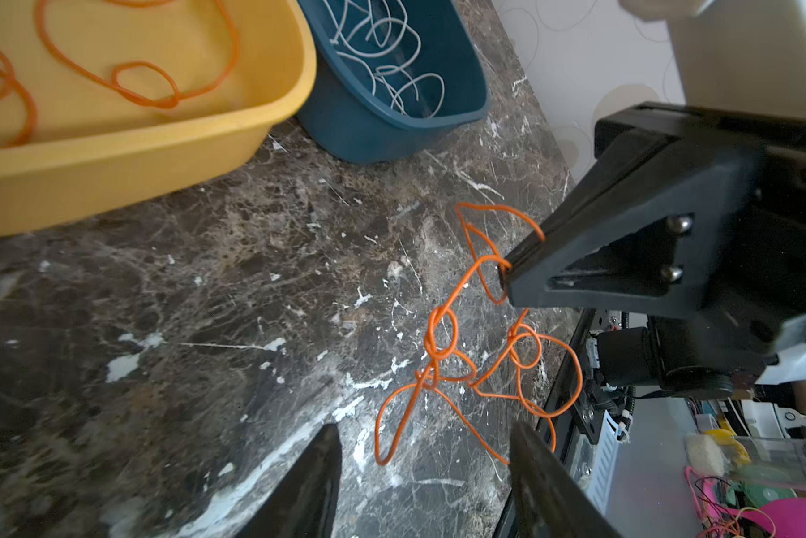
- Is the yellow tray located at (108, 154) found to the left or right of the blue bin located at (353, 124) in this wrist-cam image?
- Left
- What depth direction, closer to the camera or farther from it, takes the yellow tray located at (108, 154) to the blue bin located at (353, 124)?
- Farther
